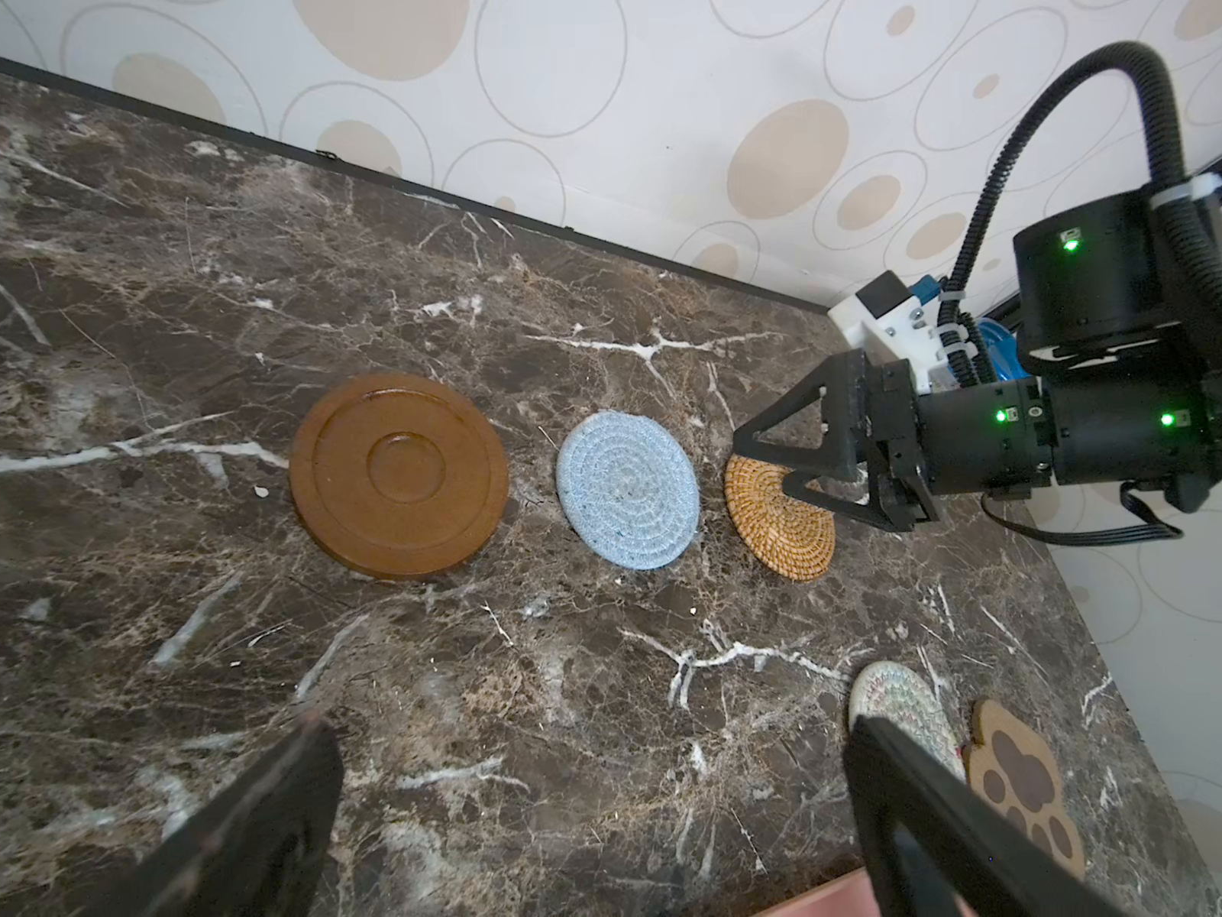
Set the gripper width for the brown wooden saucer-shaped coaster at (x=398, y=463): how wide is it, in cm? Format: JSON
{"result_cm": 10.7}
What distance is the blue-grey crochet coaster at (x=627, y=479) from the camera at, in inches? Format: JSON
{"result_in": 13.3}
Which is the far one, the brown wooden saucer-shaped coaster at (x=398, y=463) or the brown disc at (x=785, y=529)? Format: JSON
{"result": "brown disc"}
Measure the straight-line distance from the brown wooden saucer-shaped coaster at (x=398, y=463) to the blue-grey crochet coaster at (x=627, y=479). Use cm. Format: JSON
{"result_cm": 14.2}
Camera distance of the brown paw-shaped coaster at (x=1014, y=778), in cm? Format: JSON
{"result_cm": 38.5}
